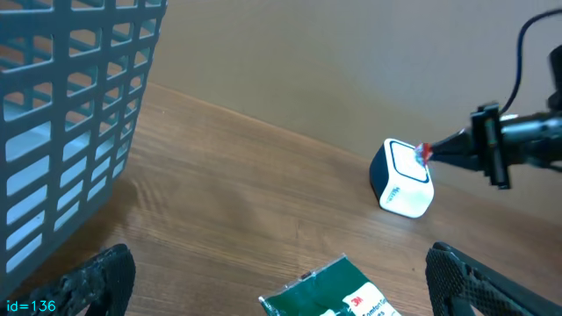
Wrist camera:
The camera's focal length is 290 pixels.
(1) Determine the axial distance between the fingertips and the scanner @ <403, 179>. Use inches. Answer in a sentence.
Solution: Ignoring sideways offset, the scanner @ <403, 179> is ahead of the fingertips along the tool axis by 13.3 inches.
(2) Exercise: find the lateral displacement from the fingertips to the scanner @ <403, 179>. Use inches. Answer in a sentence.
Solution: To be in line with the scanner @ <403, 179>, the fingertips should slide 7.9 inches to the right.
